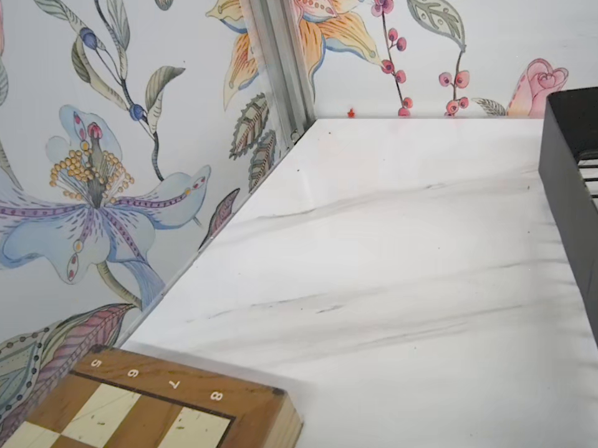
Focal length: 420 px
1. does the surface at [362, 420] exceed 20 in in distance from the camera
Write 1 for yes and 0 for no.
0
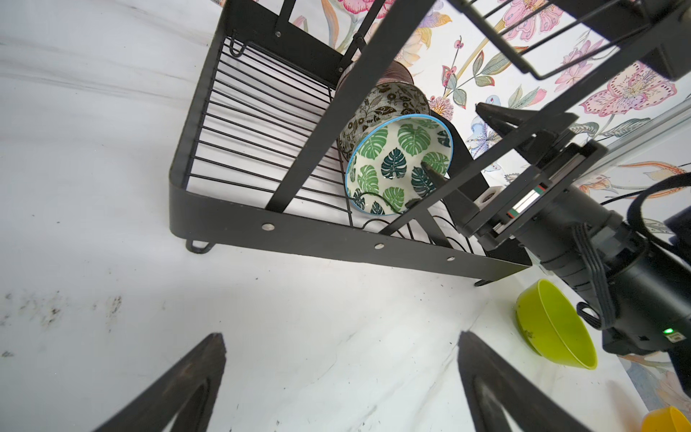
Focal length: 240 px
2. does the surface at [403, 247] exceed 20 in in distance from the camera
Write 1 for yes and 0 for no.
0
